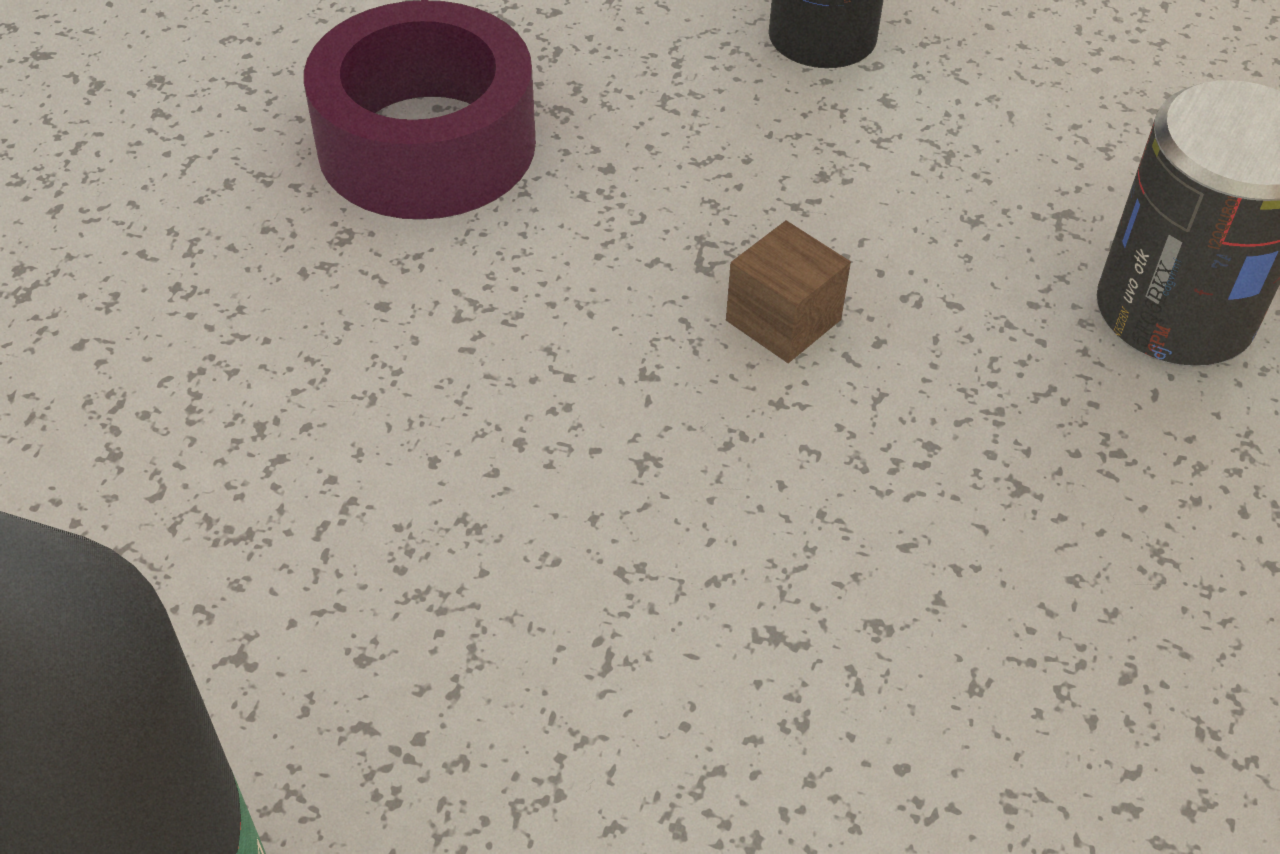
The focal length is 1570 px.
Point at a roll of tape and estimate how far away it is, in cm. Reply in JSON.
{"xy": [413, 67], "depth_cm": 81.2}
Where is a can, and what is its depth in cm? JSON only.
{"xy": [1199, 228], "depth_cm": 65.1}
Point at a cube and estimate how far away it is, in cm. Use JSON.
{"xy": [787, 290], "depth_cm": 68.9}
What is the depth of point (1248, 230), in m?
0.644
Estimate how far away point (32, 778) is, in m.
0.312
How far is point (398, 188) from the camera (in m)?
0.754
